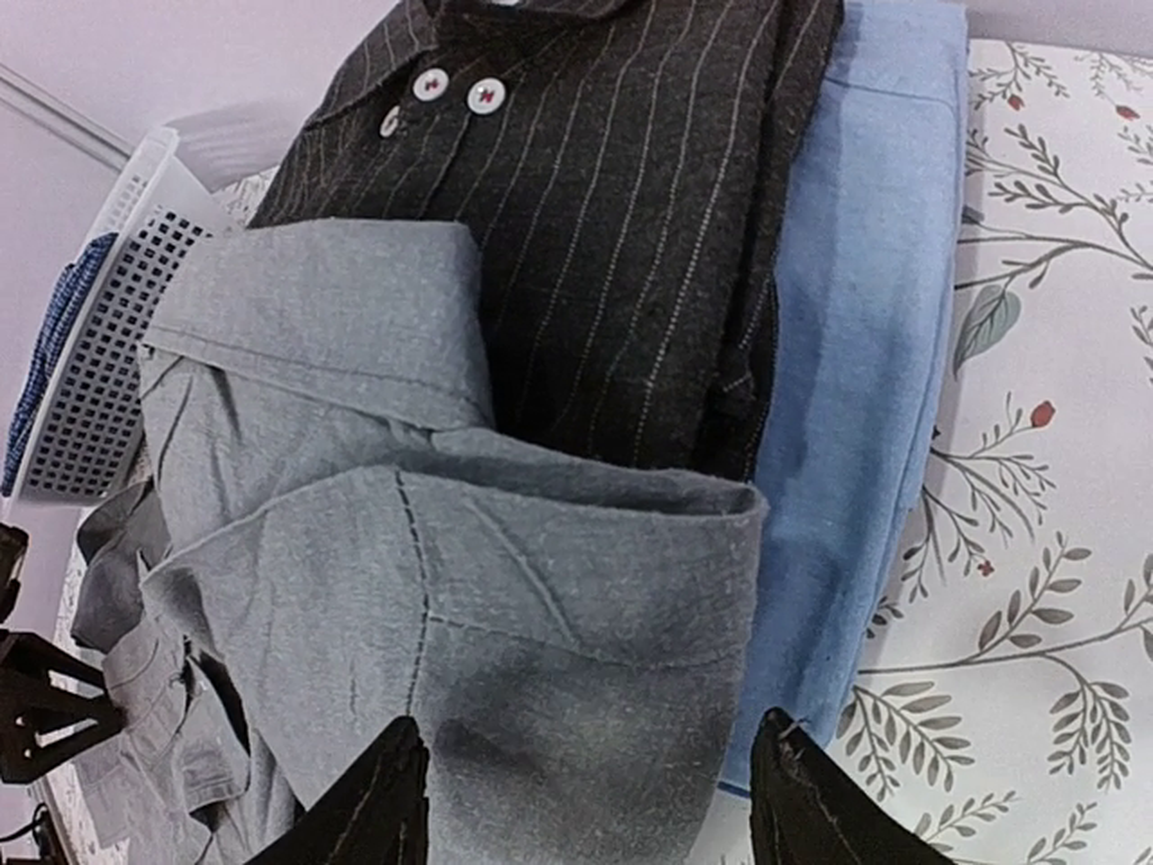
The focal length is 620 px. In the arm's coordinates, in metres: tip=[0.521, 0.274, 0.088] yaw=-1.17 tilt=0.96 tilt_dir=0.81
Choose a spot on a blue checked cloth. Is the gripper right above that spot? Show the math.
Blue checked cloth: pixel (78, 278)
Spot straight below the gripper: (588, 743)
Error right in the picture ~ -0.368 m
Error up in the picture ~ 0.241 m
Picture right, in the arm's axes = (cos(yaw), sin(yaw)) = (cos(-1.17), sin(-1.17)) = (0.390, -0.921)
Picture up, in the arm's axes = (-sin(yaw), cos(yaw)) = (0.921, 0.390)
Move = error right * picture right + error up * picture up = -0.368 * (0.390, -0.921) + 0.241 * (0.921, 0.390) = (0.078, 0.433) m
New position = tip + move = (0.521, 0.274) + (0.078, 0.433) = (0.599, 0.707) m
Distance to move = sqrt(0.078**2 + 0.433**2) = 0.440 m
Lined up (within 0.02 m)? 0.440 >= 0.02, so no
